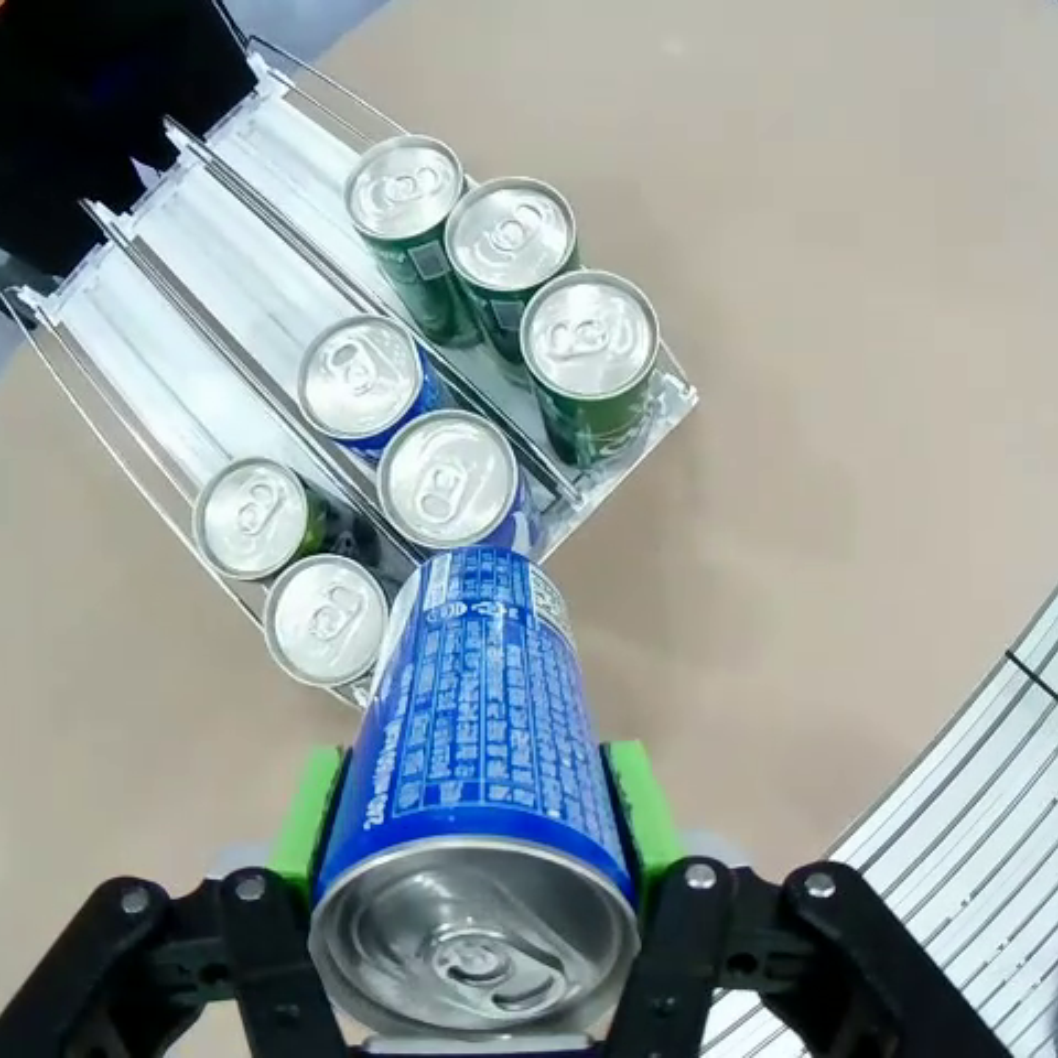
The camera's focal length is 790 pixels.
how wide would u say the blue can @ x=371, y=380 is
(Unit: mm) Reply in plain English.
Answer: A grasp on the blue can @ x=371, y=380 requires a jaw opening of about 51 millimetres.
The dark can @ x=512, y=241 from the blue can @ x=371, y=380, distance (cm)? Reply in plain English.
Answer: The blue can @ x=371, y=380 lies at a distance from the dark can @ x=512, y=241 of about 7.7 centimetres.
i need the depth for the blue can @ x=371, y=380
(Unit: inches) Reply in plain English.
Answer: The z-distance from the camera to the blue can @ x=371, y=380 is 11.7 inches.
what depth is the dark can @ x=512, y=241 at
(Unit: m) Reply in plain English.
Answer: In camera coordinates, the dark can @ x=512, y=241 has a depth of 0.295 metres.
